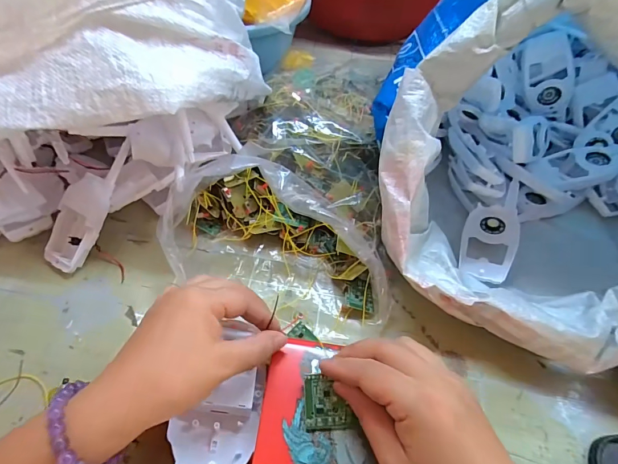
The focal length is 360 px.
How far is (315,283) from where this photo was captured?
1.381 feet

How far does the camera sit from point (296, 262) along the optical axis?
1.417 ft

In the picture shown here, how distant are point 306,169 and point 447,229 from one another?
8.09 inches

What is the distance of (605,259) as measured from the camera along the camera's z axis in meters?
0.485

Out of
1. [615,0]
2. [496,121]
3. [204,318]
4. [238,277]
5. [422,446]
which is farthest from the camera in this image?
[496,121]

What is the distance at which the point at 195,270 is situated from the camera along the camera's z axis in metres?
0.390

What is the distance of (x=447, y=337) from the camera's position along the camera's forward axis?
394mm

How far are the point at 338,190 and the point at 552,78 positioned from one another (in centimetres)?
37.0

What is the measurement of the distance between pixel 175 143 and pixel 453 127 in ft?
1.261

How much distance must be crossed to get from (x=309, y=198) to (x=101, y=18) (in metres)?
0.250

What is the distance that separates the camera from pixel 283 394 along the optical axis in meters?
0.253

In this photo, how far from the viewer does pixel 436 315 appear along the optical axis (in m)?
0.406

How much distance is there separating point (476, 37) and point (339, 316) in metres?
0.290

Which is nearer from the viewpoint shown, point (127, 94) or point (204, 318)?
point (204, 318)

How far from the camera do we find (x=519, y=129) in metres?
0.474

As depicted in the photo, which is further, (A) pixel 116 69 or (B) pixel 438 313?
(B) pixel 438 313

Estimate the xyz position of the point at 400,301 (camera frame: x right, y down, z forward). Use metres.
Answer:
(0.103, 0.080, 0.417)

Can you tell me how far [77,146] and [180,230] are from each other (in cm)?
21.8

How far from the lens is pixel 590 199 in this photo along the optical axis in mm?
523

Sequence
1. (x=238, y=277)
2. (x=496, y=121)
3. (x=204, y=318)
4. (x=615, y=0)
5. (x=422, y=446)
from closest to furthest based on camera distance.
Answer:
(x=422, y=446) < (x=204, y=318) < (x=615, y=0) < (x=238, y=277) < (x=496, y=121)

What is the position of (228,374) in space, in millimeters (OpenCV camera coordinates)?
(-51, 90, 223)

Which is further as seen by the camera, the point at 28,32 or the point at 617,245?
the point at 617,245

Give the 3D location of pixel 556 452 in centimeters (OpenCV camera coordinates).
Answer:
(22.0, 19.7, 33.6)
